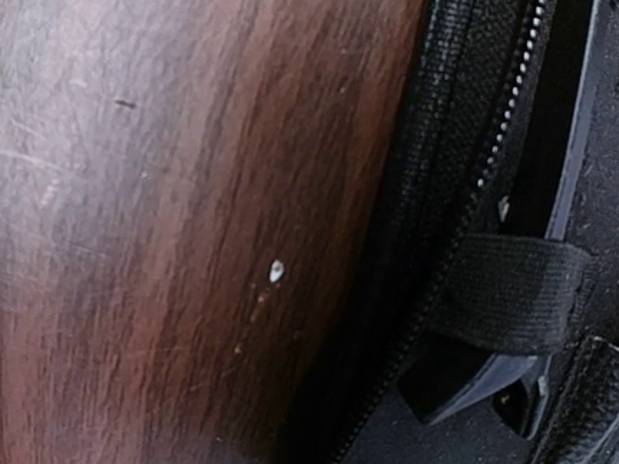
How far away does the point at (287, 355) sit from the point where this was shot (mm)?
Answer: It's about 86mm away.
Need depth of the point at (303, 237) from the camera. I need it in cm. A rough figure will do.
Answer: Maybe 8cm.
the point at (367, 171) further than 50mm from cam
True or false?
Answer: true
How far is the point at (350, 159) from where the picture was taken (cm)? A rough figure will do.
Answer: It's about 8cm away.
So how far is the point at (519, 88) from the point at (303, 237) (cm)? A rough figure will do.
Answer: ~4cm
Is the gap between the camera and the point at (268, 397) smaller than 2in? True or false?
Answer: false
